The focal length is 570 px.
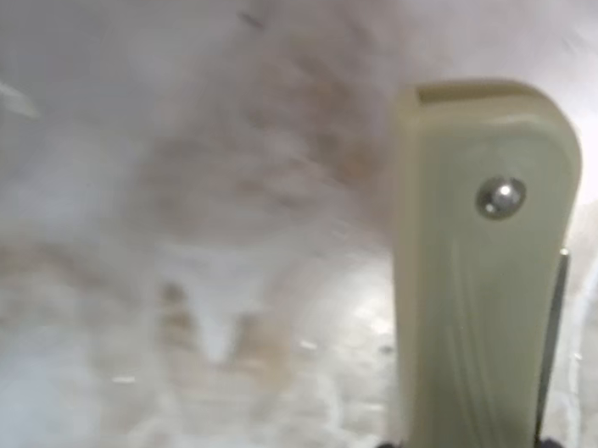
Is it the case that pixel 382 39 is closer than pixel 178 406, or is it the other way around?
pixel 382 39

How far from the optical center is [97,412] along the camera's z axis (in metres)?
0.151

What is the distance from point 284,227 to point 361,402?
0.046 m

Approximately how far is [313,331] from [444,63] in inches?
2.47

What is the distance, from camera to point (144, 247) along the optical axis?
0.130 metres

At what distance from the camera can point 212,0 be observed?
0.105 m

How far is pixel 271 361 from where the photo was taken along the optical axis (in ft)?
0.455

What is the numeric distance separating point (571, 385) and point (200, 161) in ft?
0.319

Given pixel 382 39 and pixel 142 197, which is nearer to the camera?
pixel 382 39

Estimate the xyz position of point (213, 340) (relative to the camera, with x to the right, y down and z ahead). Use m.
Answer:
(-0.016, 0.023, 0.138)

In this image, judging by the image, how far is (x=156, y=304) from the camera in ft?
0.445

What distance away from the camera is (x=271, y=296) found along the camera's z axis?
5.16 inches

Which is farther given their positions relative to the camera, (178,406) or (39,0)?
(178,406)

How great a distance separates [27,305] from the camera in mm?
139

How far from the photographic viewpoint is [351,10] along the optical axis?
10.1 centimetres

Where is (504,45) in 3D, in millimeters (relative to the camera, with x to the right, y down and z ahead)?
(38, -31, 99)

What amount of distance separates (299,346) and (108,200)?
0.048 metres
